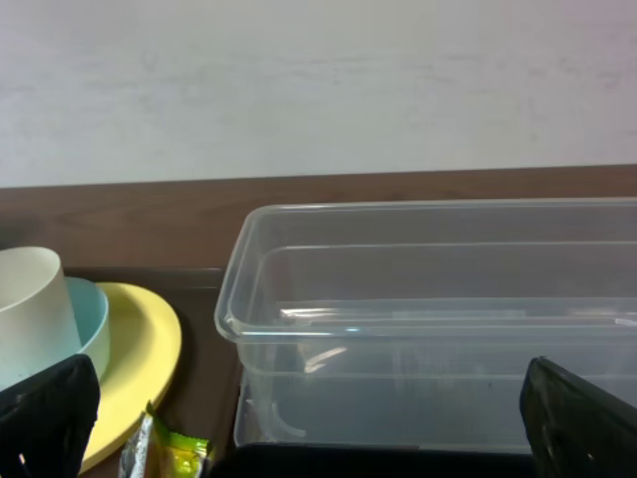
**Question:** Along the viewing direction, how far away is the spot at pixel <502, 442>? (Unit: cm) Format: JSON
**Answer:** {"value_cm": 25}

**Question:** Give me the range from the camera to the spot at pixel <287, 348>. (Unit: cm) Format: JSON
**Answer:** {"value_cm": 21}

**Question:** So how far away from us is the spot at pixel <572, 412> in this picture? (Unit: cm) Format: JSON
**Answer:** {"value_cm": 8}

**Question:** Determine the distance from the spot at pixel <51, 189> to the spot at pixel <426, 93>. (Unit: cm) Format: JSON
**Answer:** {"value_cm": 55}

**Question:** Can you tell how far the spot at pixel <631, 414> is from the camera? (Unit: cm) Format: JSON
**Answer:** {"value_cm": 7}

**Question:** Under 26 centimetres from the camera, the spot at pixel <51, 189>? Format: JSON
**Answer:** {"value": false}

